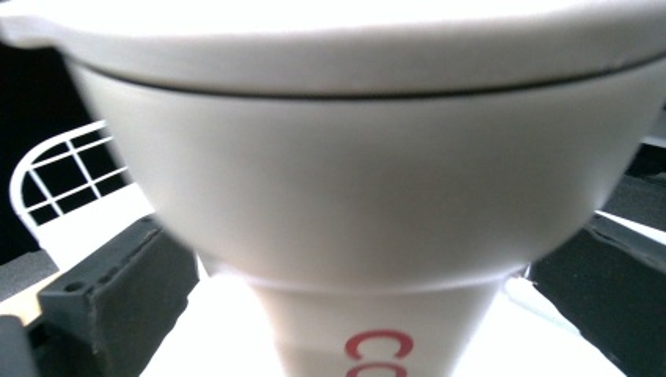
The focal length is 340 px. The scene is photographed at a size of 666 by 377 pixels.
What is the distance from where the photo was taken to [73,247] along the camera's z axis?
0.209m

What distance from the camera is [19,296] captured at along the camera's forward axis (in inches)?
16.67

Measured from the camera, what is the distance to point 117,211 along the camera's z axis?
23.4cm

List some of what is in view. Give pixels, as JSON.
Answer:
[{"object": "cup", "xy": [369, 195]}]
